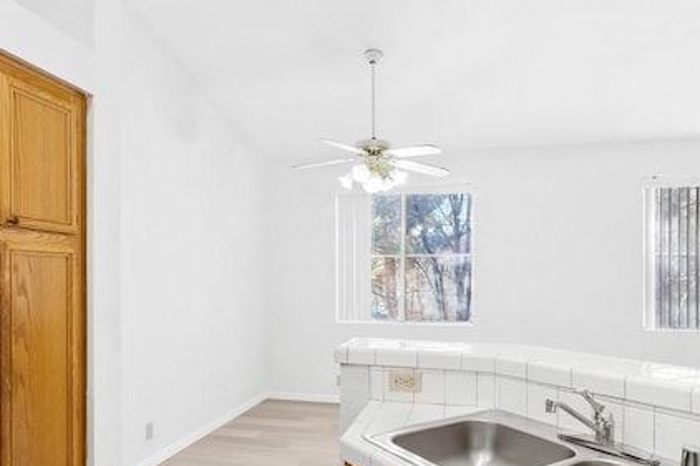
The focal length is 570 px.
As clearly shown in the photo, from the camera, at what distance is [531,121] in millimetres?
5030

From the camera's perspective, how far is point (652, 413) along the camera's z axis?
140cm

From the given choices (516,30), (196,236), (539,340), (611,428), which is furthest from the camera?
(539,340)

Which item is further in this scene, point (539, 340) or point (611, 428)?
point (539, 340)

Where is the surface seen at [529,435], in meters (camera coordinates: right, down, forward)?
(0.53, 0.59, 1.61)

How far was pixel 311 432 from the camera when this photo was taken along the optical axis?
15.2 ft

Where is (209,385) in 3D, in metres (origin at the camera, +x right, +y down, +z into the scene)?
(-1.18, 1.29, 4.65)

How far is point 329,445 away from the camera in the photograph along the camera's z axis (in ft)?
14.1

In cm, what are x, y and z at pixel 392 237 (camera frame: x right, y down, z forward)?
(44, 6, 587)

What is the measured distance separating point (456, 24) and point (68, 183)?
2.51 meters

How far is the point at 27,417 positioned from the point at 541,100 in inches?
164

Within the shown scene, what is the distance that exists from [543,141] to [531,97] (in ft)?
2.98

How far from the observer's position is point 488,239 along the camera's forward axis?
18.4 ft

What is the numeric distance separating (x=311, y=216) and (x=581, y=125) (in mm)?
2714

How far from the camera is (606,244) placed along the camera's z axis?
5.32 m

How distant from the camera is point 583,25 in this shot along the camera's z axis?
3684mm

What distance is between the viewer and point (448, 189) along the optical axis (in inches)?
223

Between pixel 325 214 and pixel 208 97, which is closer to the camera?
pixel 208 97

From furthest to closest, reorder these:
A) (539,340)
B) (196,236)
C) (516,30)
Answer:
(539,340) > (196,236) > (516,30)

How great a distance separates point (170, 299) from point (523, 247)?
3.33 metres

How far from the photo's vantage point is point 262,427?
4798 millimetres

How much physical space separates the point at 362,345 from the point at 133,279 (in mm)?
2090
